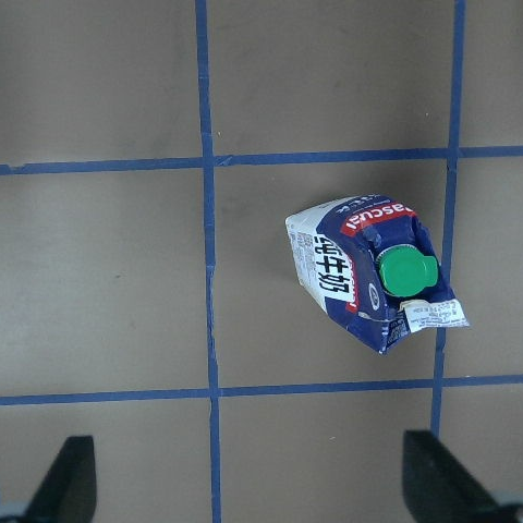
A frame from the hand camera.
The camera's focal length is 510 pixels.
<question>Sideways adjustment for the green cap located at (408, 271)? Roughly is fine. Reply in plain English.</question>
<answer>Looks like 111 millimeters to the right.</answer>
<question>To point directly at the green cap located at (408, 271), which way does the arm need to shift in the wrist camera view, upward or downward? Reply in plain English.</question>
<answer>The answer is up.</answer>
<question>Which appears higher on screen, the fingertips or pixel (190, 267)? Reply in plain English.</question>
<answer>Pixel (190, 267) is higher in the picture.</answer>
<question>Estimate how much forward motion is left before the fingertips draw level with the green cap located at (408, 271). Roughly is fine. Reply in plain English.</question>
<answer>158 millimeters forward.</answer>
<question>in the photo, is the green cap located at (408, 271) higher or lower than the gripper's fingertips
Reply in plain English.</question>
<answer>The green cap located at (408, 271) is higher in the photo.</answer>
